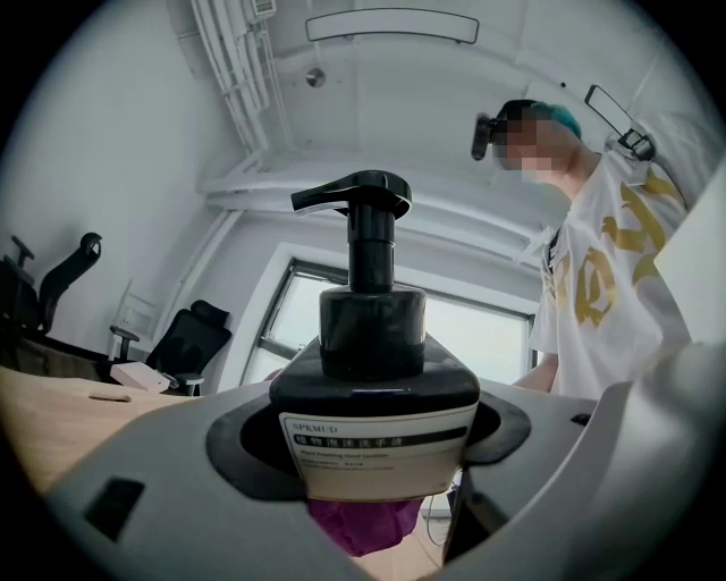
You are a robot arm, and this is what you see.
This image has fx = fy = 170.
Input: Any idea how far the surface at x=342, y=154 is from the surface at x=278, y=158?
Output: 0.9 metres
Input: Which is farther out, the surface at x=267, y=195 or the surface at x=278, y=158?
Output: the surface at x=278, y=158
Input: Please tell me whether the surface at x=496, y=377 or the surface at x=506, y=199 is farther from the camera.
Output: the surface at x=506, y=199
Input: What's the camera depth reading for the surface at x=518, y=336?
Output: 1.4 metres
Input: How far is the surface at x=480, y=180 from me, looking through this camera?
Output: 1.6 metres
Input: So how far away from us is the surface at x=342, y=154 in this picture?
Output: 1.8 metres
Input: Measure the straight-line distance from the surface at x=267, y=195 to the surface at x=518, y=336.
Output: 2.7 metres
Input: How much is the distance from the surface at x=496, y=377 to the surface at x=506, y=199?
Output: 1.9 metres
